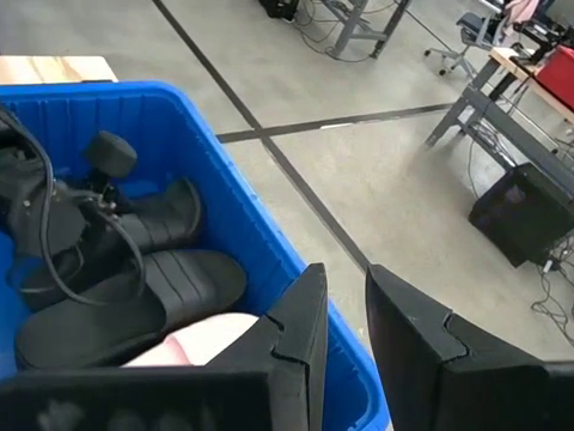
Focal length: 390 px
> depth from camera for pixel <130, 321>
Pixel <130, 321> has a depth from the camera of 47.0 centimeters.
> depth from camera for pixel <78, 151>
Pixel <78, 151> has a depth from the camera of 60.0 centimeters.
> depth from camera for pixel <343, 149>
Pixel <343, 149> has a depth from the camera of 250.9 centimeters.
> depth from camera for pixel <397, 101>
Pixel <397, 101> has a depth from the camera of 322.4 centimeters.
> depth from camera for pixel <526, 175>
Pixel <526, 175> has a depth from the camera of 219.3 centimeters.
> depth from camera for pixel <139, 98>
Pixel <139, 98> has a depth from the camera of 58.9 centimeters.
